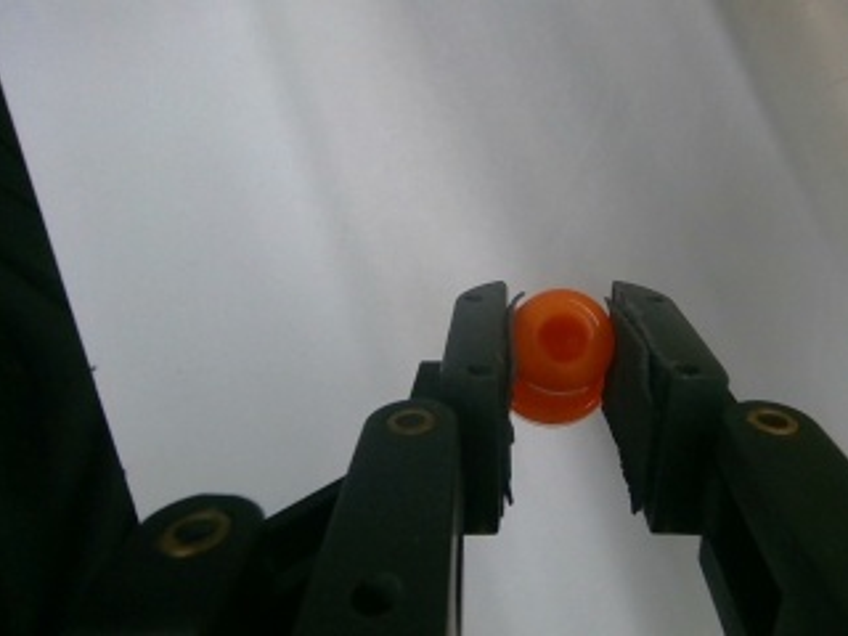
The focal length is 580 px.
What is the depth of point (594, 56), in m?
0.202
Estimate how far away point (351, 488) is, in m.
0.061
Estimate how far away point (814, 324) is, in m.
0.191
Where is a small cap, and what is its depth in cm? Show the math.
Pixel: (560, 356)
Endpoints: (563, 290), (563, 422)
Span in pixels = 422 - 290 = 132 px
True span: about 2.4 cm
Depth = focal length * true span / span in pixels = 580 * 2.4 / 132 = 10.5 cm
